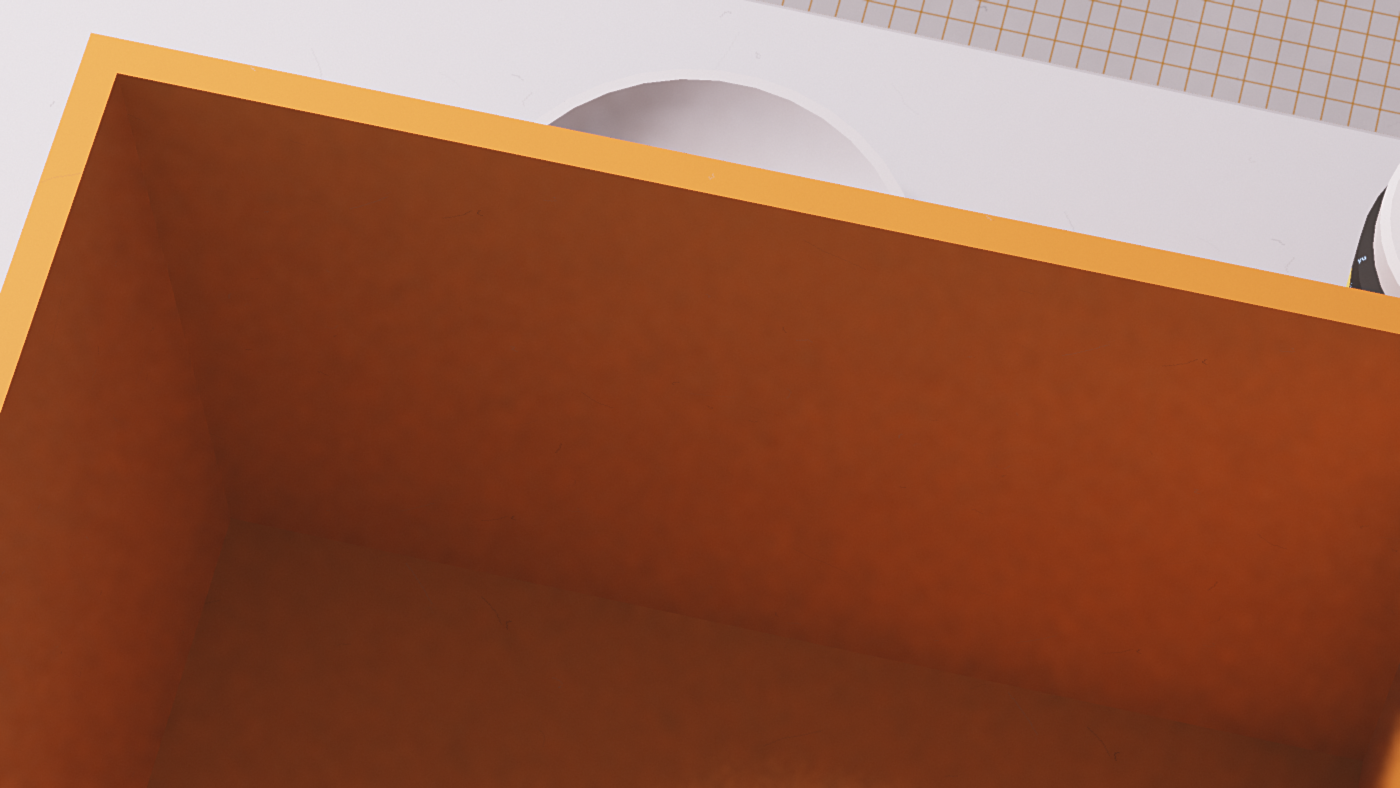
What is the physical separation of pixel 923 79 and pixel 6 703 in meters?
0.343

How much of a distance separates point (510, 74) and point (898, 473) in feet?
0.726

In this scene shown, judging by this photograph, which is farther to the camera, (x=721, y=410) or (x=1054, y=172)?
(x=1054, y=172)

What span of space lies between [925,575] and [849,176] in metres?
0.129

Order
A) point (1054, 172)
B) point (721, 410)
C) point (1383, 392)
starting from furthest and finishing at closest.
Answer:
point (1054, 172), point (721, 410), point (1383, 392)

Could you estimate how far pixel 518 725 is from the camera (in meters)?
1.018

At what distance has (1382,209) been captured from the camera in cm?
96.2

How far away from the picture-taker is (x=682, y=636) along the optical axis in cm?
102.8

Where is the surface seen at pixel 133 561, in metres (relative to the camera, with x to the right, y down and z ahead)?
(-0.128, 0.038, 0.949)

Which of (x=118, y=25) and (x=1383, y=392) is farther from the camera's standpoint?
(x=118, y=25)

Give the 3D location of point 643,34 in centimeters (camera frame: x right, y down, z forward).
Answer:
(-1.5, -9.5, 110.7)

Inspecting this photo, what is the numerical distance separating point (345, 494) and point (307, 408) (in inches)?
1.78

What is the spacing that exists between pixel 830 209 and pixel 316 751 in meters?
0.250

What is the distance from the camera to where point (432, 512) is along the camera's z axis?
1.010 metres

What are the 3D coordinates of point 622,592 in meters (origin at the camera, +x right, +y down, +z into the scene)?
(-0.019, 0.049, 1.026)

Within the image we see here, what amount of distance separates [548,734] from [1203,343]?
9.48 inches

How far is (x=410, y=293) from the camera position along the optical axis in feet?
2.974

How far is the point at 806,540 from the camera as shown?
0.973 m

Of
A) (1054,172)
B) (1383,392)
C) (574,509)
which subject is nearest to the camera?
(1383,392)

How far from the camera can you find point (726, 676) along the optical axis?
1.023m

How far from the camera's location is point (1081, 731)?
3.334 ft

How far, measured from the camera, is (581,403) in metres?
0.936
